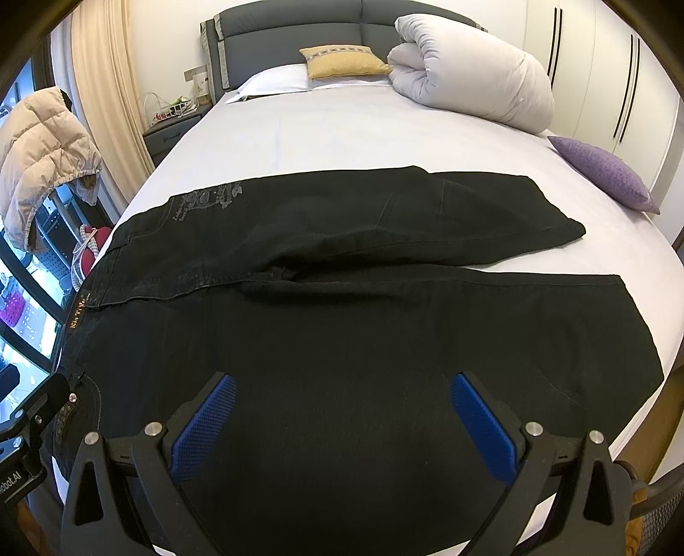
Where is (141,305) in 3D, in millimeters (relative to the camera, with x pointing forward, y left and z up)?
(204, 197, -8)

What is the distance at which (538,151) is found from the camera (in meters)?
0.557

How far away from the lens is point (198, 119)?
3.852 ft

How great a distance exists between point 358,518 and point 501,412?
0.365 ft

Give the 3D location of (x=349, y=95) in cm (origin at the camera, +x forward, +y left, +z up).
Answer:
(84.5, -2.8, 82.5)

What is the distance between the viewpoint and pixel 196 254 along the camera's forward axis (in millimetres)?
237

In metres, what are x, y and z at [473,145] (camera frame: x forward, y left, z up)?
(0.505, -0.320, 0.370)

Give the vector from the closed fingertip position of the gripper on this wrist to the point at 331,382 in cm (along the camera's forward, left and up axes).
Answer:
(4.5, 0.8, -2.2)

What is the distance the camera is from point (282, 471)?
0.135 metres

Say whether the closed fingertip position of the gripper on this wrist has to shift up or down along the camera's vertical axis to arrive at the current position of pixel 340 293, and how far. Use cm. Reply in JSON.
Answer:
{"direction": "up", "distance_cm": 4.0}

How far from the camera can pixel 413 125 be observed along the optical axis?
1.868 feet

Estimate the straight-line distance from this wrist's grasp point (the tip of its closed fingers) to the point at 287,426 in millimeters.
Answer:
65

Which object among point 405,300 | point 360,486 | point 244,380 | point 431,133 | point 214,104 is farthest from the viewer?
point 214,104

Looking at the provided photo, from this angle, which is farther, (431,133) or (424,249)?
(431,133)

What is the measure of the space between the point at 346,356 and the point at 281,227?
5.76 inches

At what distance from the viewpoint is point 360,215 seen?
0.284m

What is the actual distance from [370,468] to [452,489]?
57mm

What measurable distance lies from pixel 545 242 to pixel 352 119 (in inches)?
22.78

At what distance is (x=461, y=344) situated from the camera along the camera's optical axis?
190 mm

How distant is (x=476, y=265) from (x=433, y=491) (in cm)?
21.9

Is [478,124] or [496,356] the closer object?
[496,356]

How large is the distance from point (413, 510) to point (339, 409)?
8.5 cm

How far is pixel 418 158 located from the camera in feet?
1.410

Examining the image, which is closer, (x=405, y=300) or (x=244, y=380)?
(x=244, y=380)

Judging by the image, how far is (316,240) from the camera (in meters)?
0.230

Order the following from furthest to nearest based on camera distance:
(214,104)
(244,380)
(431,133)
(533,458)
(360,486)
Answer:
(214,104)
(431,133)
(244,380)
(360,486)
(533,458)

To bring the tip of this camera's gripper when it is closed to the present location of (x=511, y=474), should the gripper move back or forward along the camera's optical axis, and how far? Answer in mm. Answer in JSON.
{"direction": "back", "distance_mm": 77}
